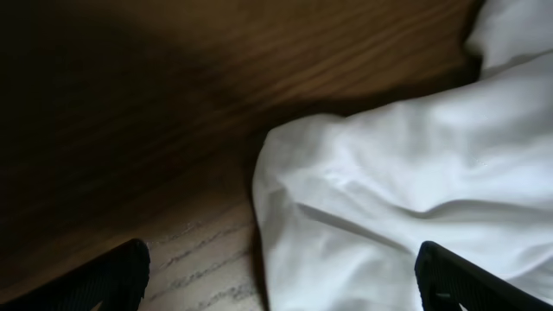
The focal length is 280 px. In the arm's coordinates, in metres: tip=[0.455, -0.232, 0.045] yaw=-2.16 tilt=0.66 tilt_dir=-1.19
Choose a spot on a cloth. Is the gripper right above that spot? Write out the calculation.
Cloth: at (409, 173)
Spot straight below the gripper: (236, 229)
Gap right in the picture ≈ 0.098 m
Gap up in the picture ≈ 0.030 m
Picture right, in the arm's axes = (cos(yaw), sin(yaw)) = (cos(-2.16), sin(-2.16)) = (-0.556, -0.831)
Picture up, in the arm's axes = (-sin(yaw), cos(yaw)) = (0.831, -0.556)
Move = gap right × picture right + gap up × picture up = 0.098 × (-0.556, -0.831) + 0.030 × (0.831, -0.556) = (-0.030, -0.098) m
New position = tip + move = (0.455, -0.232) + (-0.030, -0.098) = (0.425, -0.330) m
Length of the move = √((-0.030)² + (-0.098)²) = 0.102 m
Lined up (within 0.02 m)? 0.102 ≥ 0.02, so no
